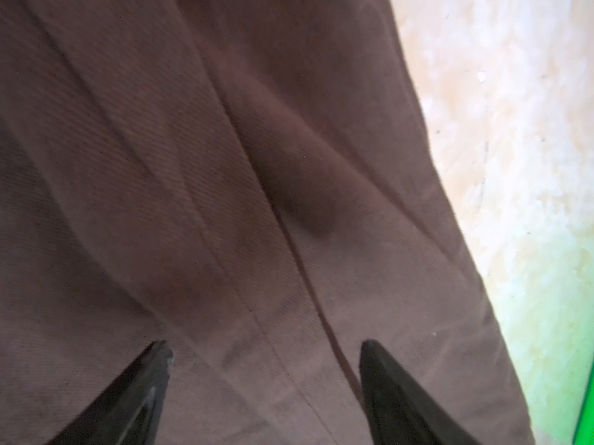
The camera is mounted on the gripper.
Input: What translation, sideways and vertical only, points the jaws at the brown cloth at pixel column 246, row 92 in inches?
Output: Move 0.2 in left and 3.1 in up to align with the brown cloth.
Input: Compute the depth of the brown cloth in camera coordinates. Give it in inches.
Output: The brown cloth sits about 3.9 in away.
